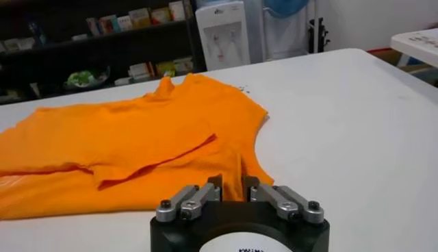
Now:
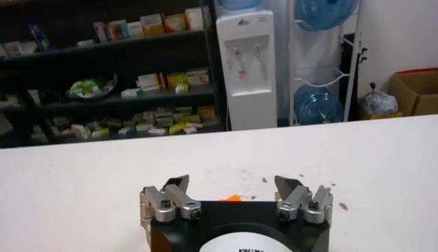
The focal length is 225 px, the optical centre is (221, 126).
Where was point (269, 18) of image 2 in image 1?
[240, 7]
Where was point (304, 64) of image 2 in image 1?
[278, 49]
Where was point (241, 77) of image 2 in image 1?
[221, 60]
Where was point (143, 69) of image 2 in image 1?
[133, 60]
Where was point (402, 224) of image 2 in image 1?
[273, 94]
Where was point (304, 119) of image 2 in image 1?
hidden
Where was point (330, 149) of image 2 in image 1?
[252, 73]
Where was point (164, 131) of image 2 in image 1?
hidden
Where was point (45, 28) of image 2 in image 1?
[41, 25]
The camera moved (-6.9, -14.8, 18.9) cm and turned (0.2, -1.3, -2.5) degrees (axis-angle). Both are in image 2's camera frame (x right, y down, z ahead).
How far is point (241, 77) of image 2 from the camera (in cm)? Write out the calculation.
Same point in image 1: (221, 60)
Lens distortion: small
Corrected for the turn = (221, 60) rotated by (-0.2, 1.3, 2.5) degrees = (229, 61)
Shift in y = 61 − 77 = -16 px
Pixels from centre = 61 − 126 = -65 px
Depth = (focal length × move down − pixels from centre × move ahead) / shift = (225 × (-14.8) − (-65) × 18.9) / (-16) = (-3330 − (-1228.5)) / (-16) = -2101.5 / (-16) = 131.3 cm
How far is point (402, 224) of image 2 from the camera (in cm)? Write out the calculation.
Same point in image 1: (273, 94)
Lens distortion: small
Corrected for the turn = (273, 94) rotated by (-0.2, 1.3, 2.5) degrees = (280, 97)
Shift in y = 97 − 224 = -127 px
Pixels from centre = 97 − 126 = -29 px
Depth = (focal length × move down − pixels from centre × move ahead) / shift = (225 × (-14.8) − (-29) × 18.9) / (-127) = (-3330 − (-548.1)) / (-127) = -2781.9 / (-127) = 21.9 cm
